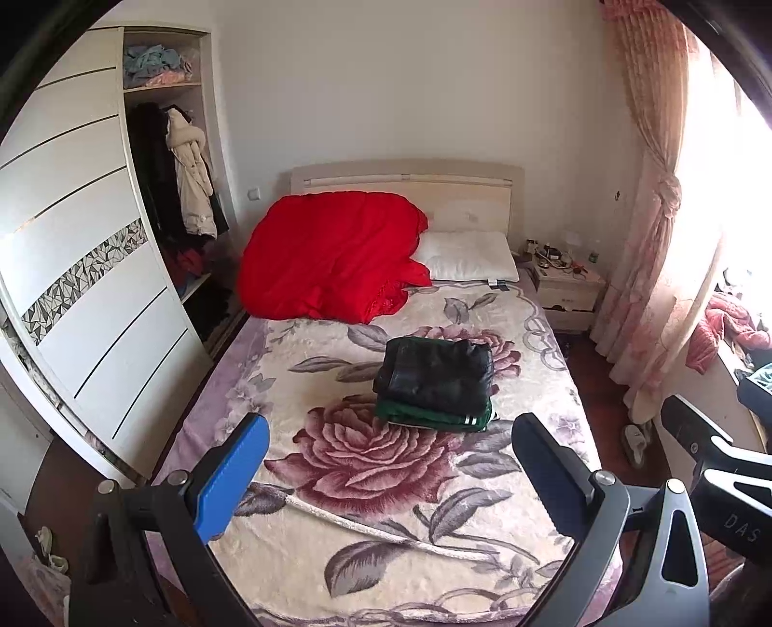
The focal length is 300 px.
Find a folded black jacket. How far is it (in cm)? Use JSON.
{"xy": [437, 374], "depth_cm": 74.3}
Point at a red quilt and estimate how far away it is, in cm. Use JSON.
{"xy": [333, 256], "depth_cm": 122.2}
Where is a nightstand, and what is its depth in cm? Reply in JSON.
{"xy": [570, 290], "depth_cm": 151.1}
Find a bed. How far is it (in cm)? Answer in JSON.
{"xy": [386, 531], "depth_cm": 56.3}
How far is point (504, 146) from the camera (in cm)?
138.5
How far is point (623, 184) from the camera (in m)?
1.343
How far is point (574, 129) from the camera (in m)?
1.239
